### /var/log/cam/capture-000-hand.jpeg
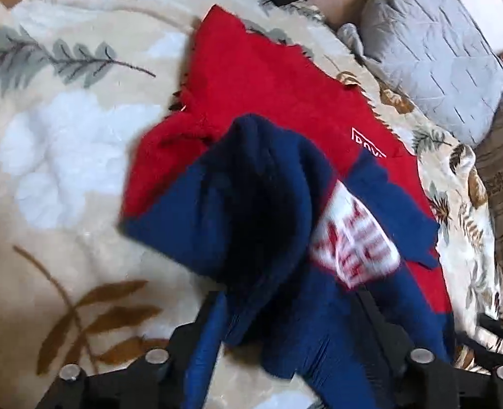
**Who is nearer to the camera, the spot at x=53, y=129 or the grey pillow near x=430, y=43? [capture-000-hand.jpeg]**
spot at x=53, y=129

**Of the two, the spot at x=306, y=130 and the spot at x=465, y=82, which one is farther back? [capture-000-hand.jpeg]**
spot at x=465, y=82

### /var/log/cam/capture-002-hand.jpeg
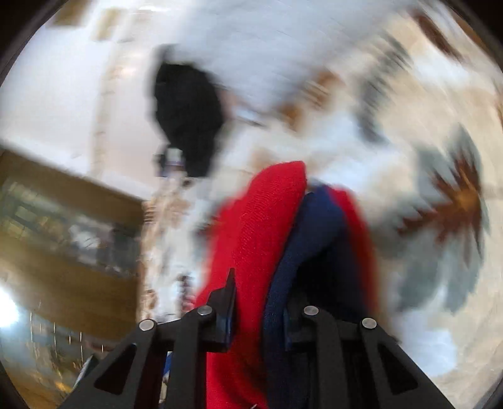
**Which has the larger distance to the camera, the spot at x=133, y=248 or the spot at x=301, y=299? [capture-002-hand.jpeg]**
spot at x=133, y=248

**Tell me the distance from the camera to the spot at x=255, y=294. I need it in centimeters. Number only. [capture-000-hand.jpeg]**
15.3

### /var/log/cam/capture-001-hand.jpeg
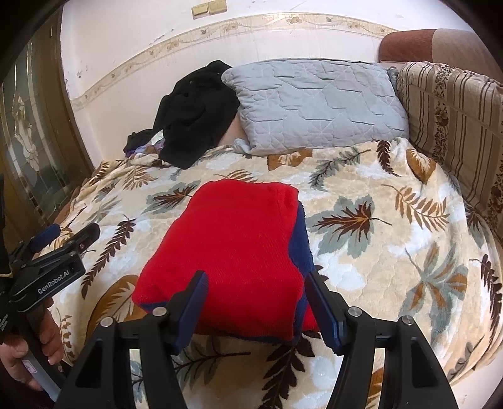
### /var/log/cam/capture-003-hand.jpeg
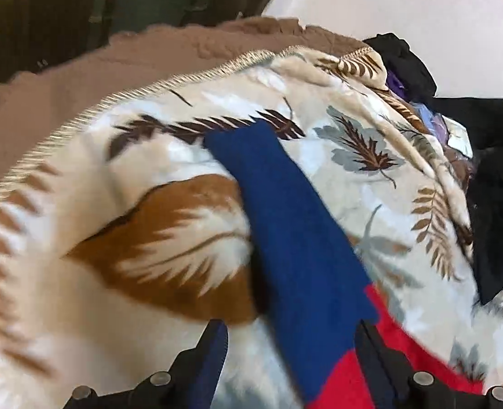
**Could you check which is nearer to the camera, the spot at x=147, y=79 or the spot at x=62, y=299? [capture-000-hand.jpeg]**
spot at x=62, y=299

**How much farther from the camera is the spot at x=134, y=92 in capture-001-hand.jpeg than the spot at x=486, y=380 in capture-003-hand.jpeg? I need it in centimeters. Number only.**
49.1

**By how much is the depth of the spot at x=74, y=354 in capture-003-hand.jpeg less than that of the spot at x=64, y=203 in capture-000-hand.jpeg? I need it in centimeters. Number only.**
3.3

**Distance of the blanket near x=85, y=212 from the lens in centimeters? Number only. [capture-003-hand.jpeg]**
14.8

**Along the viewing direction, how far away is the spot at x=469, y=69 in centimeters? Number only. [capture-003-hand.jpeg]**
53.0

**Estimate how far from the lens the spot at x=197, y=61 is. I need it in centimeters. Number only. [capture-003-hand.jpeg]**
27.7

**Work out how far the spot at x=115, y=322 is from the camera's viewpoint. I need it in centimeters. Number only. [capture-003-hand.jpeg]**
12.7

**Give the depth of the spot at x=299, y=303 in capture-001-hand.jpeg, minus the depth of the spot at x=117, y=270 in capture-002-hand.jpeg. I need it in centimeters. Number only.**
-83.7

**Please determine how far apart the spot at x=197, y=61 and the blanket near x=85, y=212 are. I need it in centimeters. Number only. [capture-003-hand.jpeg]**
20.9

